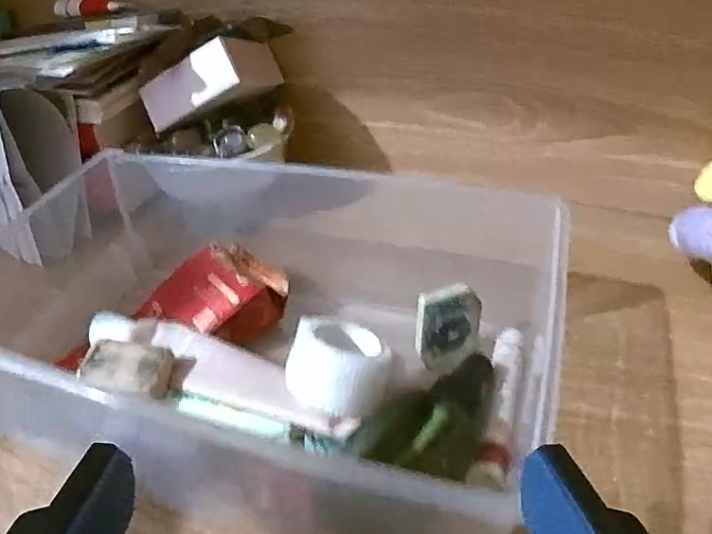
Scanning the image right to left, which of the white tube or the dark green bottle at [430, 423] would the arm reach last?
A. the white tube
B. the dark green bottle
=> A
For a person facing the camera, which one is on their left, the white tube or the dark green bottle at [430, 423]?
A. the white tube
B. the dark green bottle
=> B
